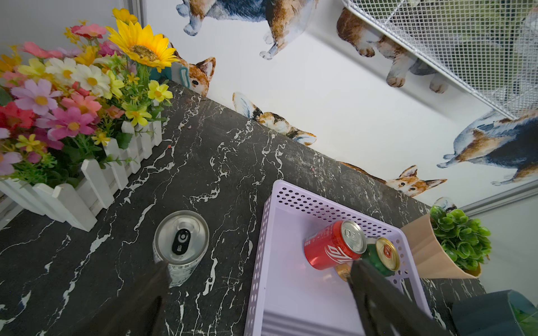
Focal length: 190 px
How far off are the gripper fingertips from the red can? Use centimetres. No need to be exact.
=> The fingertips are 28 centimetres from the red can.
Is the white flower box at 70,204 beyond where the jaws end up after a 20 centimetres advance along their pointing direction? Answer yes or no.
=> no
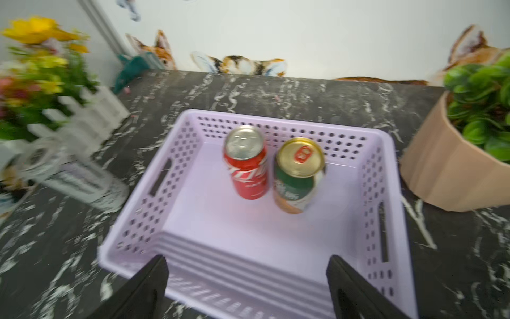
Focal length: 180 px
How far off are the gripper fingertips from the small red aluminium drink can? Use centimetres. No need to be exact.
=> The fingertips are 15 centimetres from the small red aluminium drink can.
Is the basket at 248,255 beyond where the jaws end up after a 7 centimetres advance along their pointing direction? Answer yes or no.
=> yes
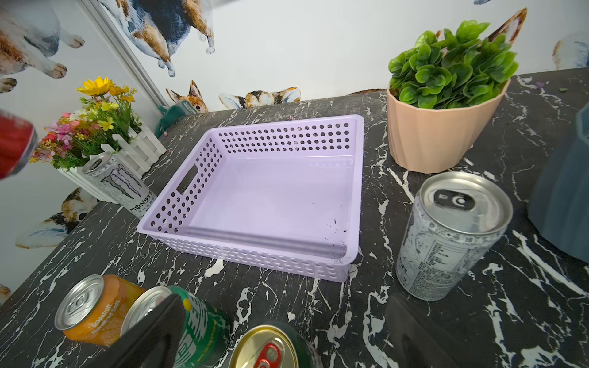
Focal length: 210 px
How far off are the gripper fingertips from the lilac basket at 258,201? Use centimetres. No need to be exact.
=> The fingertips are 32 centimetres from the lilac basket.
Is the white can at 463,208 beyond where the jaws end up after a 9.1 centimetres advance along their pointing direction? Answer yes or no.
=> no
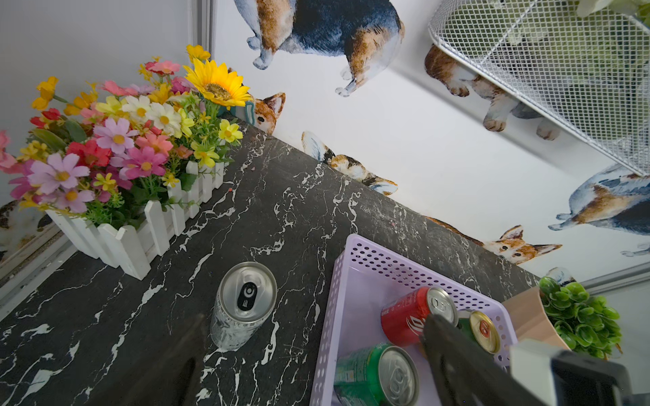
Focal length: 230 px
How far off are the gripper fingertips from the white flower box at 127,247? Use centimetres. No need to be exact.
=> The fingertips are 26 centimetres from the white flower box at 127,247.
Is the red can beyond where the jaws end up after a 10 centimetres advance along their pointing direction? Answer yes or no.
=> yes
